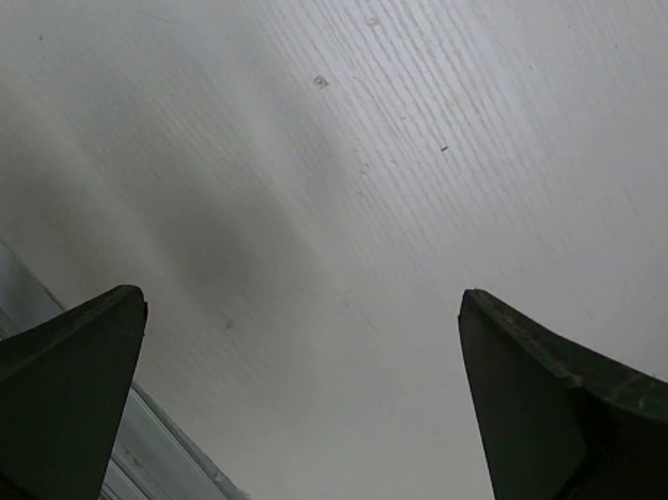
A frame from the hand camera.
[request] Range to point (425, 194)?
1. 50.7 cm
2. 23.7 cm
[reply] 2. 23.7 cm
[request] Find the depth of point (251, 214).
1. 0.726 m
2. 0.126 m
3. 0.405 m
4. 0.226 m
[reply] 4. 0.226 m
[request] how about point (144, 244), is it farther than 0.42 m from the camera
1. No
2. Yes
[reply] 1. No
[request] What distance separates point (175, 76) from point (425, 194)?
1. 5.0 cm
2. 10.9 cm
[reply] 2. 10.9 cm
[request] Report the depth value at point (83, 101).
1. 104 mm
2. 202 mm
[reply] 2. 202 mm
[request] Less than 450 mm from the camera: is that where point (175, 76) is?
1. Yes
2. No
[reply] 1. Yes
